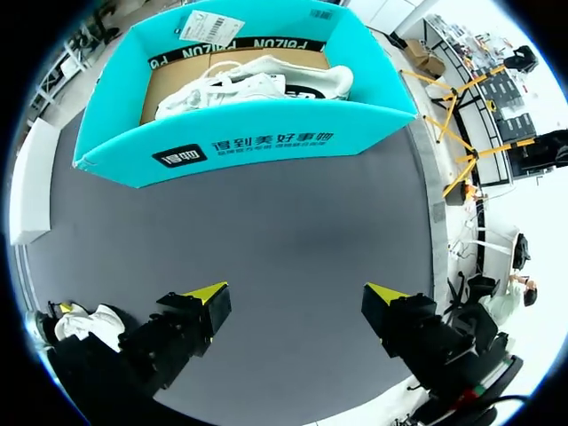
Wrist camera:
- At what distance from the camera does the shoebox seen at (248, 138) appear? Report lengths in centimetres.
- Close to 18.4 cm.
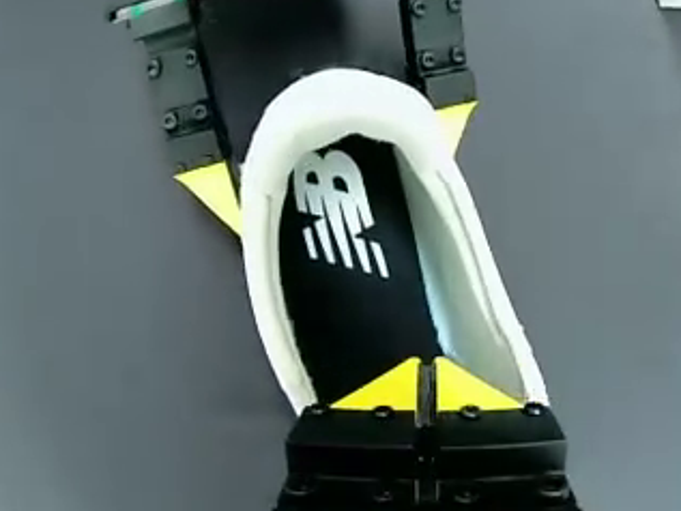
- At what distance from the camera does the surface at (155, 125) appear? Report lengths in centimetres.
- Close to 20.1 cm.
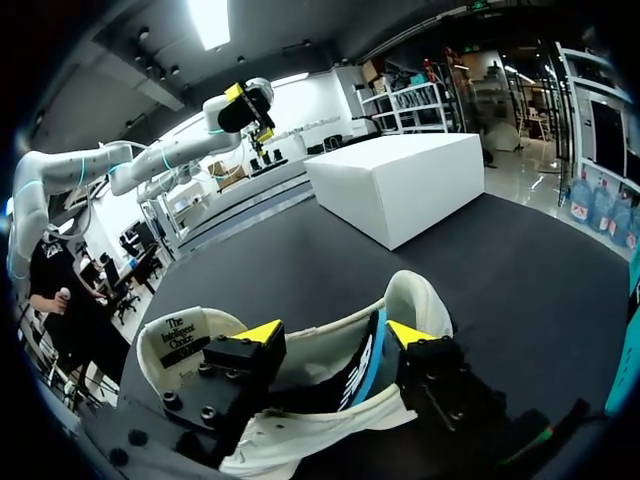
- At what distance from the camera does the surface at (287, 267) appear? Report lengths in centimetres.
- Close to 40.1 cm.
